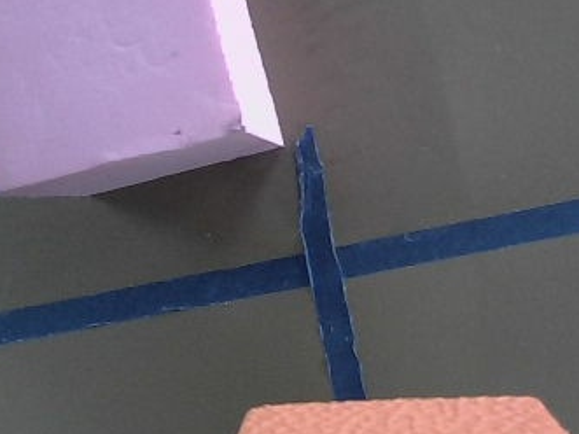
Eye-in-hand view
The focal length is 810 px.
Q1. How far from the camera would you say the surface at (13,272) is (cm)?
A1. 25.3cm

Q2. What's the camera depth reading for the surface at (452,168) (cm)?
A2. 23.6cm

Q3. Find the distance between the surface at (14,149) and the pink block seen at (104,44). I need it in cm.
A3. 3.2cm

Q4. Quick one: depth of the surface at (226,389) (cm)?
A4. 24.5cm

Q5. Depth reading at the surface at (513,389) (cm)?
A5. 23.4cm

